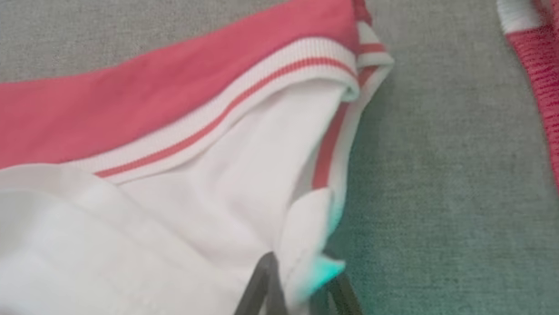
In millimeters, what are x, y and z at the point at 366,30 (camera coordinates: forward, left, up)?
(164, -30, 44)

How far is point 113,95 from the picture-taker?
17.3 cm

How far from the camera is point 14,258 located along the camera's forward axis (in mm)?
124

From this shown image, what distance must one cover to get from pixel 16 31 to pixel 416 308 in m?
0.217

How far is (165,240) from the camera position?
0.398 ft

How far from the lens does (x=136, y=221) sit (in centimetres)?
12.6

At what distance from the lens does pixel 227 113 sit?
0.141m

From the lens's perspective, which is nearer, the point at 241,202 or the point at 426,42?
the point at 241,202

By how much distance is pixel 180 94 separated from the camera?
6.43 inches

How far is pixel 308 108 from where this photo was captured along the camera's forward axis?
126 mm

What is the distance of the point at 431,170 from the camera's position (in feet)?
0.480

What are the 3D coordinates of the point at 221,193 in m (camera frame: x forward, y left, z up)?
(0.129, 0.017, -0.011)

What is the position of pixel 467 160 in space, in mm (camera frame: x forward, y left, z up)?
(146, -62, -1)

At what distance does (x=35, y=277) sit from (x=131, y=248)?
0.093 ft

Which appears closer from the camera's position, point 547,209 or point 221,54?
point 547,209

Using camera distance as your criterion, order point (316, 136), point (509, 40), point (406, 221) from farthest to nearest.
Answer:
point (509, 40)
point (406, 221)
point (316, 136)

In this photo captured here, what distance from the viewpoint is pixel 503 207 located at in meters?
0.136

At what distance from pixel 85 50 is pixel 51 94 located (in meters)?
0.031

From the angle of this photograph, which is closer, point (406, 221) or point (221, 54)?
point (406, 221)

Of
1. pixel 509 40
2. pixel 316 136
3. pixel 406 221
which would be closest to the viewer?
pixel 316 136

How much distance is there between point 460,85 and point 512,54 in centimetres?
2.2

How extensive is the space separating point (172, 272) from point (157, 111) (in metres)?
0.069

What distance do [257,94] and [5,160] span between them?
0.346 feet
